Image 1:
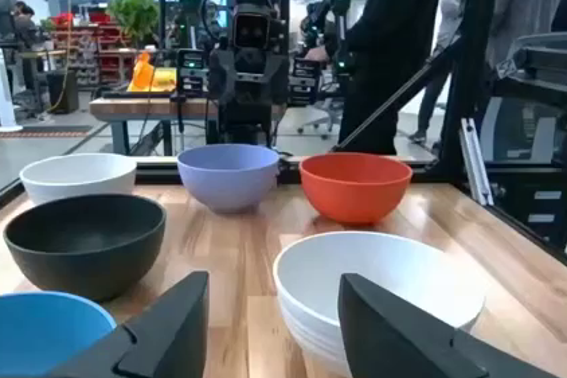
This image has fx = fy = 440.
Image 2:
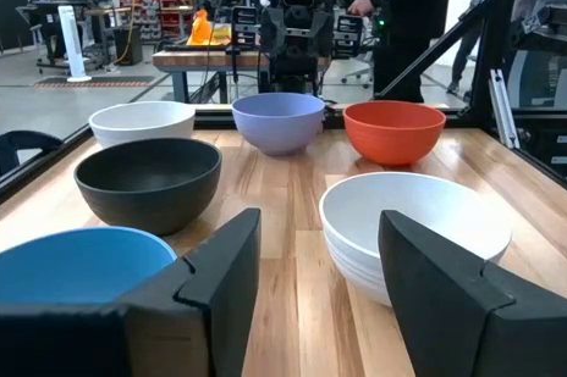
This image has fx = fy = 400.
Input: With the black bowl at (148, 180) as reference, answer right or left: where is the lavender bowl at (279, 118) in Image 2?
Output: right
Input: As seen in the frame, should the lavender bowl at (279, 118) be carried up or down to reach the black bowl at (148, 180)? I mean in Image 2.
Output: down
